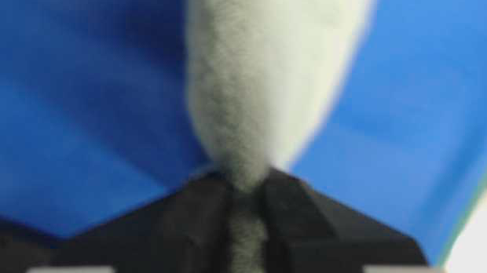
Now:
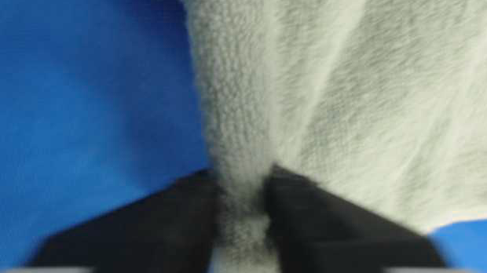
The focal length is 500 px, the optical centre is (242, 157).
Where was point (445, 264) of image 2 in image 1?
on the gripper
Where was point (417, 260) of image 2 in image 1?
on the gripper
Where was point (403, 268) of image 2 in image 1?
on the gripper
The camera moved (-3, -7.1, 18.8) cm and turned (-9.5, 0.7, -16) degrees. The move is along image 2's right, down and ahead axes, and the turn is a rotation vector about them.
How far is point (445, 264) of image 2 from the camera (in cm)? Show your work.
In image 1: it moves with the camera, so can't triangulate
Depth by eye ≈ 9.0 cm
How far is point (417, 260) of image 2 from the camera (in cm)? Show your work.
In image 1: it moves with the camera, so can't triangulate
Depth by eye ≈ 9.6 cm
